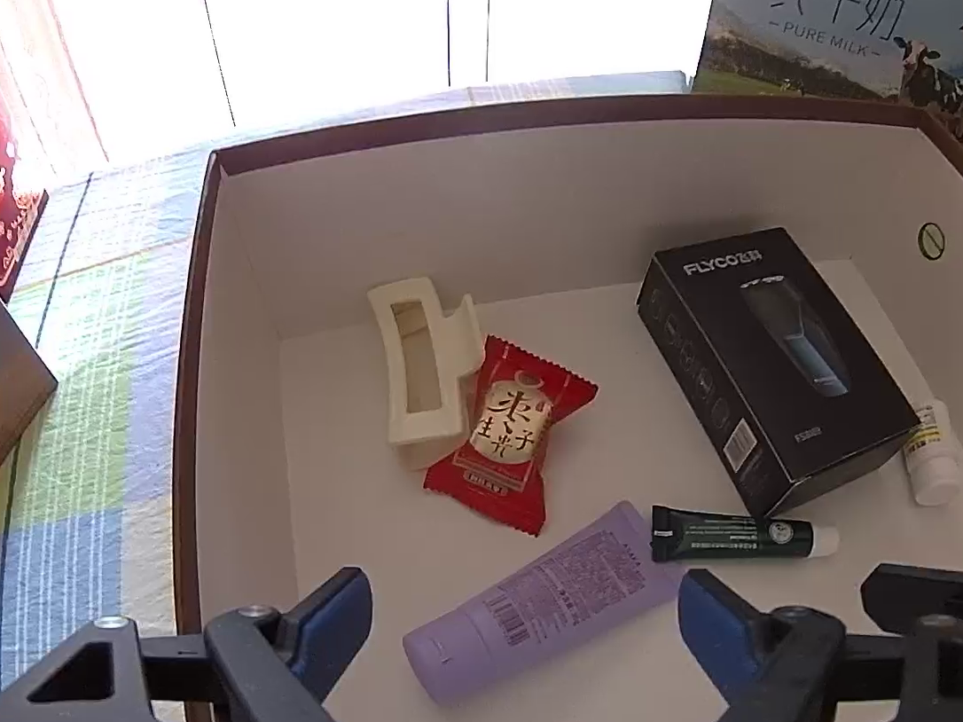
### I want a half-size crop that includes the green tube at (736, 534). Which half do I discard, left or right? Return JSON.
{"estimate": "left"}

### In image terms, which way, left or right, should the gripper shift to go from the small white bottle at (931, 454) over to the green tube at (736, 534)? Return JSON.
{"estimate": "left"}

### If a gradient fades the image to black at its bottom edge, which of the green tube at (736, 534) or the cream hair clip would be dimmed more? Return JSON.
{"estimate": "the green tube"}

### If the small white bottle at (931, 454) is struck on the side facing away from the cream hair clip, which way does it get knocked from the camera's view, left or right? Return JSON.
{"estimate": "left"}

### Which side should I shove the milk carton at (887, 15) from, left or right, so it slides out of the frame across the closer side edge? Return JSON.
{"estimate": "left"}

